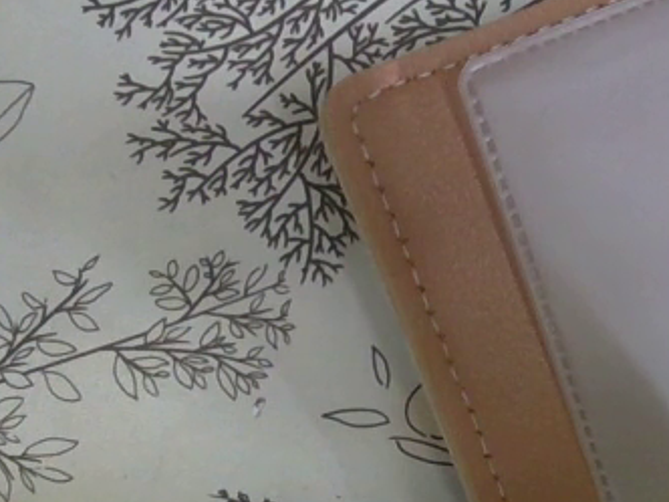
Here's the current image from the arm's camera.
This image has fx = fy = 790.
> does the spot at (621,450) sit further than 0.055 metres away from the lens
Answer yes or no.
yes
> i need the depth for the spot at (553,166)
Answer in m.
0.095
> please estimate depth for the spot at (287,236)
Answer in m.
0.096
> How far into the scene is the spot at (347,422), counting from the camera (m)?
0.096
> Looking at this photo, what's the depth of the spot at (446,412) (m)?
0.092
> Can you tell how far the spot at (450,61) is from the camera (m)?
0.094
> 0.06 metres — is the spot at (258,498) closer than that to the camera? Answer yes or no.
no
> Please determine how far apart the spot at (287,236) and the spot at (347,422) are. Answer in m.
0.024
